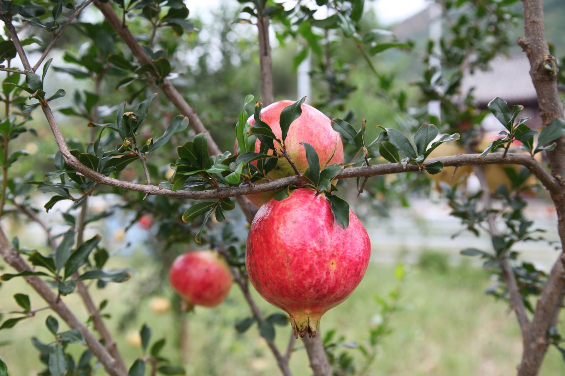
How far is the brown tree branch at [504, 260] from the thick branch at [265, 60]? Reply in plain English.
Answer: roughly 33.8 centimeters
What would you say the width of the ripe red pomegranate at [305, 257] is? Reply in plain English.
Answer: I'd estimate 9.0 centimeters.
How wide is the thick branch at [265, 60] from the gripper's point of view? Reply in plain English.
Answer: Around 1.3 centimeters across.
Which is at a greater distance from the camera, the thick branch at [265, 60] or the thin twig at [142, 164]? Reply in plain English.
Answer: That's the thick branch.
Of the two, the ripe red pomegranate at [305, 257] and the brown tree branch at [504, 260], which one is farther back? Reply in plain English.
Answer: The brown tree branch, it's more distant.
